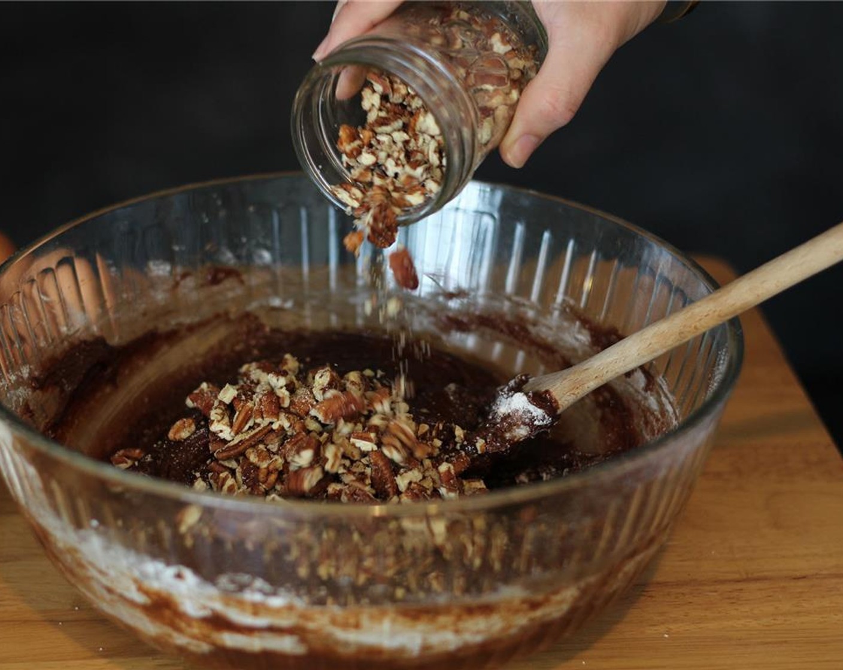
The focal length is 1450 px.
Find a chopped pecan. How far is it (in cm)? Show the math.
Pixel: (242, 443)
Edges: (216, 457), (270, 426)
Apparent size = √((270 - 216)² + (457 - 426)²) = 62 px
Actual size ≈ 2.1 cm
Depth = focal length × actual size / apparent size = 1450 × 2.1 / 62 = 49.1 cm
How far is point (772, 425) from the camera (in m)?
0.548
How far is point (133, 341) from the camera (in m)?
0.539
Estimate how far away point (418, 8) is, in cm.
48.3
